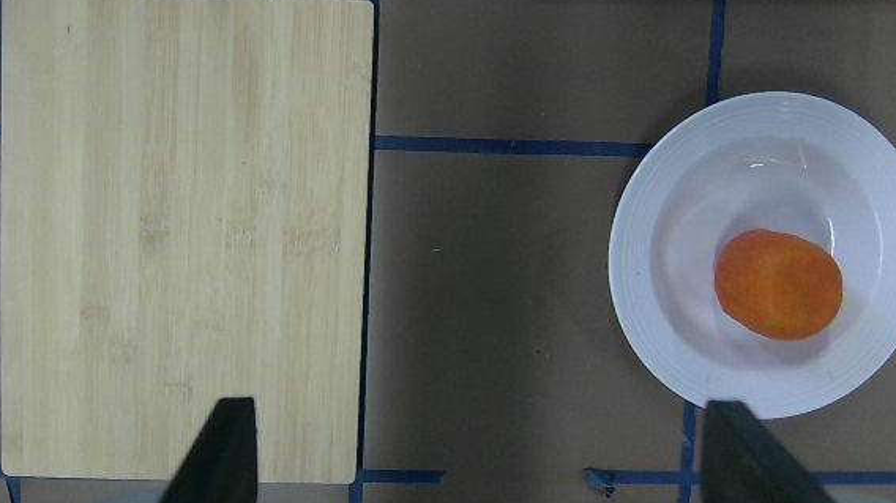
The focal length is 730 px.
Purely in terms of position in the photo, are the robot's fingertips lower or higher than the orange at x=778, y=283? lower
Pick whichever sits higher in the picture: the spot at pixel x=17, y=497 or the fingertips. the fingertips
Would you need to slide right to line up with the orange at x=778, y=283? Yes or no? yes
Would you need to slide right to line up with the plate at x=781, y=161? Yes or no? yes
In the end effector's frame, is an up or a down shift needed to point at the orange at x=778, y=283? down
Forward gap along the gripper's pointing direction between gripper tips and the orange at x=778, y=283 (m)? 0.296m
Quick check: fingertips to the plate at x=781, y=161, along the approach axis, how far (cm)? 35.2cm
